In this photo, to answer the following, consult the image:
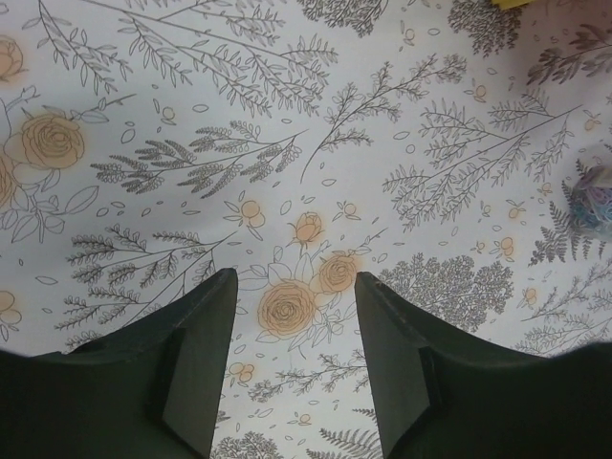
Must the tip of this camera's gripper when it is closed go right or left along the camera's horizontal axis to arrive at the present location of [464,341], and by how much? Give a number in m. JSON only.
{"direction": "right", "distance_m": 0.036}

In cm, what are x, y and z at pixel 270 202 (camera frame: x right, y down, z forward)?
(-1.7, -1.8, 22.3)

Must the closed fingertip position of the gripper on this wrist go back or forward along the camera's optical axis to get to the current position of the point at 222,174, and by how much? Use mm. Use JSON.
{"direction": "forward", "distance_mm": 61}

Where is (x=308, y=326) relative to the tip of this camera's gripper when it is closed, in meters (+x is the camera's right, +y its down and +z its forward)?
(0.008, 0.046, 0.106)

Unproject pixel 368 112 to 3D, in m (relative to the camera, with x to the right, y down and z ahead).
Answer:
(0.042, -0.073, 0.226)

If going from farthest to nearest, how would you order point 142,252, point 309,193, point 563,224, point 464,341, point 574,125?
1. point 563,224
2. point 574,125
3. point 309,193
4. point 142,252
5. point 464,341

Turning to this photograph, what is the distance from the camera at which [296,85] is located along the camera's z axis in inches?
8.23

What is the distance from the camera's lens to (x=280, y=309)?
24.5 centimetres

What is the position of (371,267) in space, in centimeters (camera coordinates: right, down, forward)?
(5.0, 2.3, 25.7)

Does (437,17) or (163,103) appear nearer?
(163,103)

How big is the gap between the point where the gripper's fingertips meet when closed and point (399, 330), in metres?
0.07

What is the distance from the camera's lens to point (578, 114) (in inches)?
10.83

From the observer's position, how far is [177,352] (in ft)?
0.26

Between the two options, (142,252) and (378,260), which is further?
(378,260)

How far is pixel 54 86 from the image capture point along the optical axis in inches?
6.91

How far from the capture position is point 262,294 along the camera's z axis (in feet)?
0.78

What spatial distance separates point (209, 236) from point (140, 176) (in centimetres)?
5.0

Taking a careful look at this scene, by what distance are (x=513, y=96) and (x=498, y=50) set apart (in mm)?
33

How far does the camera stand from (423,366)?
0.07 meters

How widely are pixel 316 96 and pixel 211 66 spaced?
0.06 metres

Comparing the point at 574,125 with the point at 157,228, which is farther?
the point at 574,125

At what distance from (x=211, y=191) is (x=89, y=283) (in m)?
0.08

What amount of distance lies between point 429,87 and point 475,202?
3.54 inches

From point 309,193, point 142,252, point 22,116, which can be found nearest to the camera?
point 22,116

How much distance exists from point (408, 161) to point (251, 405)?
197mm

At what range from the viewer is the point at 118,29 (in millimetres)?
177

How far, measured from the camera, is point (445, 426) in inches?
2.44
